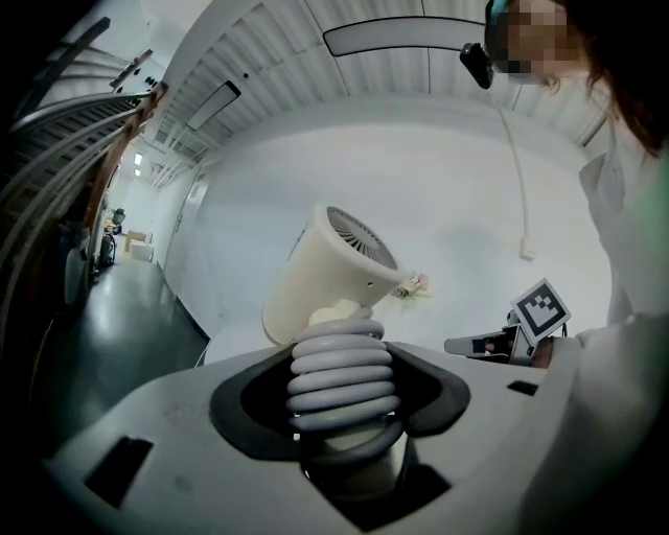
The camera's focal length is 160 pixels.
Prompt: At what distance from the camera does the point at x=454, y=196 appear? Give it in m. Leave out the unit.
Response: 0.63

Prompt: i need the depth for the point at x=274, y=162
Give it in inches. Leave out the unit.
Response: 45

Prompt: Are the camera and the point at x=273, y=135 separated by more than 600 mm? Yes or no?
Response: yes

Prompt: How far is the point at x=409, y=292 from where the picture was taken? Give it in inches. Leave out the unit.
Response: 18

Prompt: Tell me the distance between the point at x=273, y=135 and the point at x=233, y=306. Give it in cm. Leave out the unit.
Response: 166

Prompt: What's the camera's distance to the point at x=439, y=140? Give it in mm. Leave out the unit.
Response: 691

